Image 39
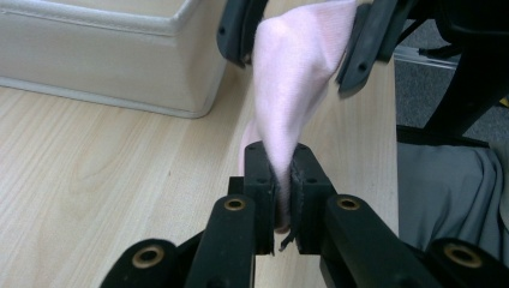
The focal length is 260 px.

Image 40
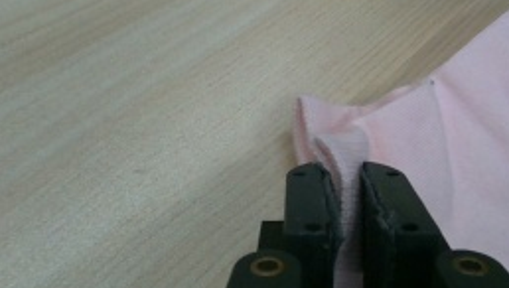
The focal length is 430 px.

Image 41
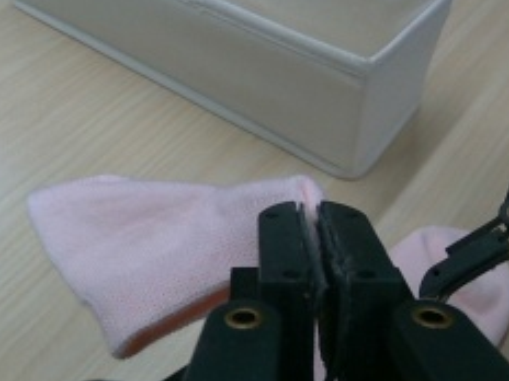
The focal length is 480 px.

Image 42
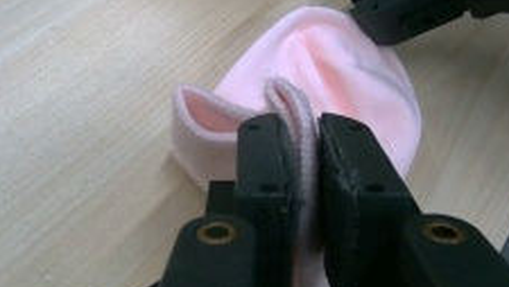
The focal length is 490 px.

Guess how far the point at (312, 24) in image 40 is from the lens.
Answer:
15.0 cm
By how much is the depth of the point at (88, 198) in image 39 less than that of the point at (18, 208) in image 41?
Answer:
13.1 cm
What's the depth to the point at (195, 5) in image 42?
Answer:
19.7 cm
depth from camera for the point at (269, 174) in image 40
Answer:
12.6 cm
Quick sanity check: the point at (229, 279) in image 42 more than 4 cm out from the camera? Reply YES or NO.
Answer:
YES
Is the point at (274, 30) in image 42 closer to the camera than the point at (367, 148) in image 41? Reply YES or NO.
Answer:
YES
